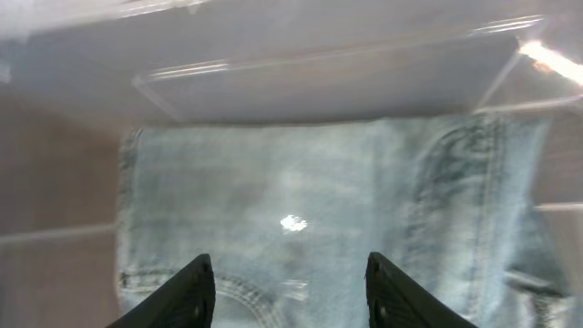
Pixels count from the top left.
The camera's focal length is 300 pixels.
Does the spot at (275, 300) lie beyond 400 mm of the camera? No.
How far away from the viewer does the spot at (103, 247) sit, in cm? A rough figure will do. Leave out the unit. 26
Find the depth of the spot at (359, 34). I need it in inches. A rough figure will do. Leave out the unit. 10
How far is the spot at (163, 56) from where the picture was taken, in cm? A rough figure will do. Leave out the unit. 28
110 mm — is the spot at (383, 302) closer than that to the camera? Yes.
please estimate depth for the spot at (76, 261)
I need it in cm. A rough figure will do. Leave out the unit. 26
